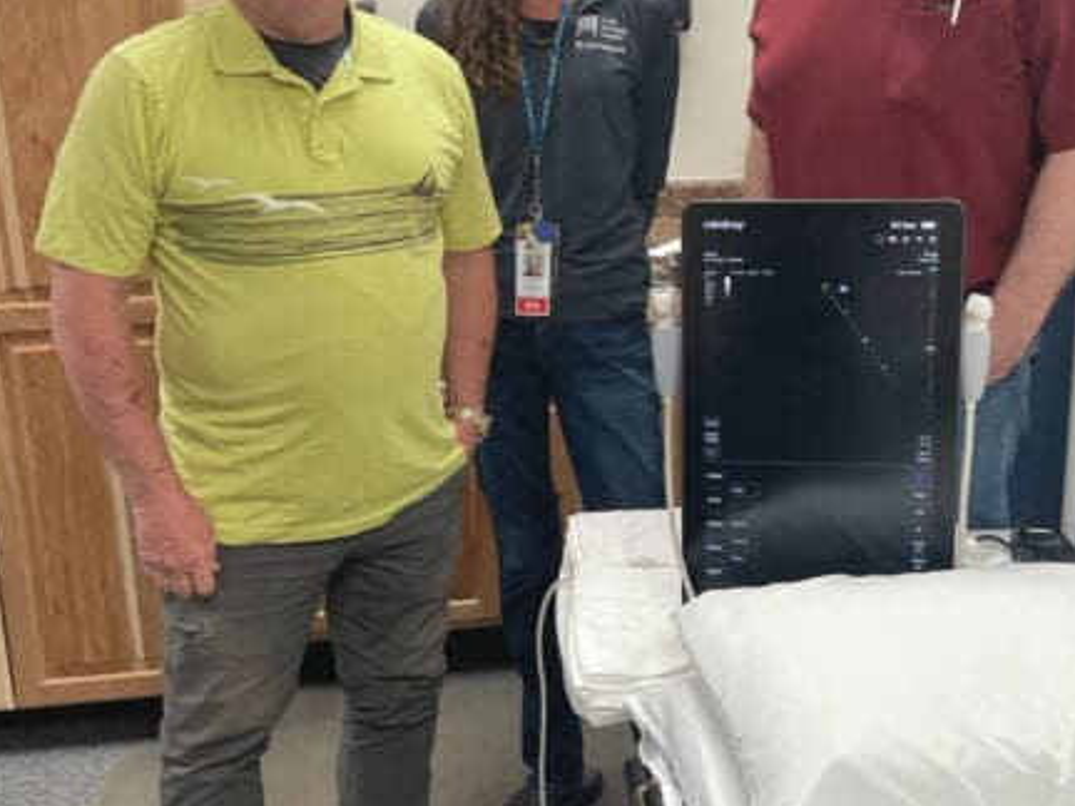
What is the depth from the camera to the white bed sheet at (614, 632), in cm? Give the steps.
Edge pixels: (607, 511), (626, 721)
Real size parallel to the image plane ~ 20.3 cm
Size in pixels = sqrt((626 - 607)**2 + (721 - 511)**2) = 211 px
Focal length ~ 1220 px
Depth = focal length * real size / size in pixels = 1220 * 20.3 / 211 = 117.4 cm
